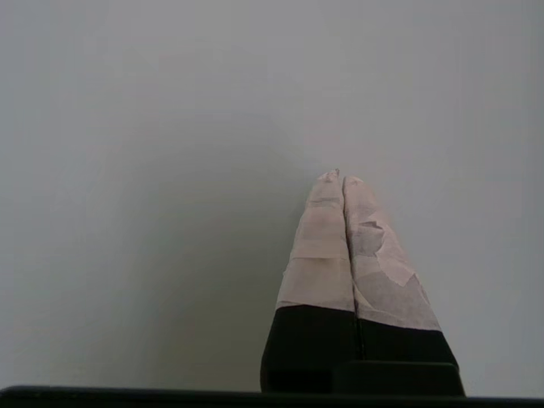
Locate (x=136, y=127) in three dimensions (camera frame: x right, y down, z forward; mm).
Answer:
(-95, -54, 268)

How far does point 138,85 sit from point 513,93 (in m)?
0.29

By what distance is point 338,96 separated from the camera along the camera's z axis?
272 millimetres

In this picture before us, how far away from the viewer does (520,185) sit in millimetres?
268

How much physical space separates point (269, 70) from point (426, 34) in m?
0.12

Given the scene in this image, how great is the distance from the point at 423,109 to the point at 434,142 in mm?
27

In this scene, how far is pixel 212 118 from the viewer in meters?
0.27

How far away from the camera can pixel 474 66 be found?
27.5 centimetres

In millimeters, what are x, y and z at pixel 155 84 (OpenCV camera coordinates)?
(-82, -85, 268)

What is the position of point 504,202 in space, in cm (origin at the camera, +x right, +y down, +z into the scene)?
(18.4, -0.2, 27.1)

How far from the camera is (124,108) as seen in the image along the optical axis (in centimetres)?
26.8

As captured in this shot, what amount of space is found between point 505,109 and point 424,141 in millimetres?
75

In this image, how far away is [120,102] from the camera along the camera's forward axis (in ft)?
0.88

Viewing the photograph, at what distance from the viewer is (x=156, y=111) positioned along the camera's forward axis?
0.27m

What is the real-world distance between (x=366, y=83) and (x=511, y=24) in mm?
126

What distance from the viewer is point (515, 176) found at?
0.27m

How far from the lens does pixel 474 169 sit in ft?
0.90

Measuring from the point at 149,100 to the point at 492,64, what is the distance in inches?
10.44
